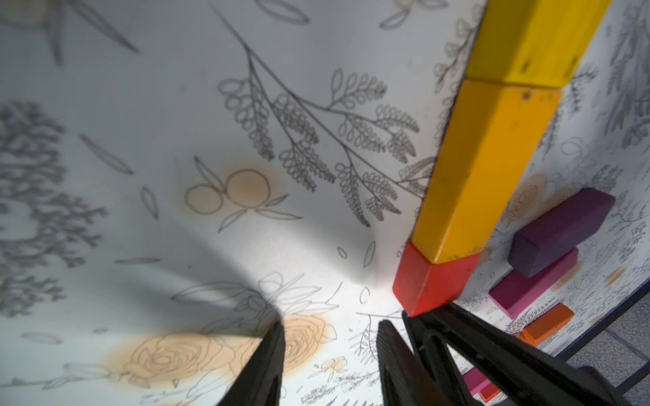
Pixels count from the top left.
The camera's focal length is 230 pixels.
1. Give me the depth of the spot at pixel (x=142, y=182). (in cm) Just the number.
5.1
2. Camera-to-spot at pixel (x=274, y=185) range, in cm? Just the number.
6.4
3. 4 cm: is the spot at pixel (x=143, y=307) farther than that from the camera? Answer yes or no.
yes
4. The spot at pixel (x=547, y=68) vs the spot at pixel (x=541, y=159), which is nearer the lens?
spot at pixel (x=547, y=68)
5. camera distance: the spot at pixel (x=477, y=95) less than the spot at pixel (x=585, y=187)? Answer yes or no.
yes
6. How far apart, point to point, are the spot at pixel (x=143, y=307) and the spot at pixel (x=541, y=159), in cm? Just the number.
16.8
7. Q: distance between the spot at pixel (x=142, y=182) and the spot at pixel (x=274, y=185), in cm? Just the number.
2.9
